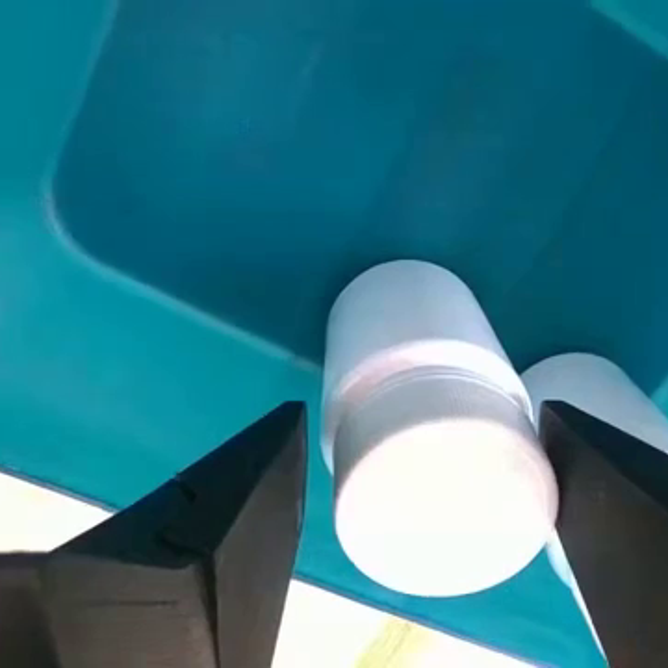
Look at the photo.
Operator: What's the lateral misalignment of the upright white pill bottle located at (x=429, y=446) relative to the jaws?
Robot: 4 mm left
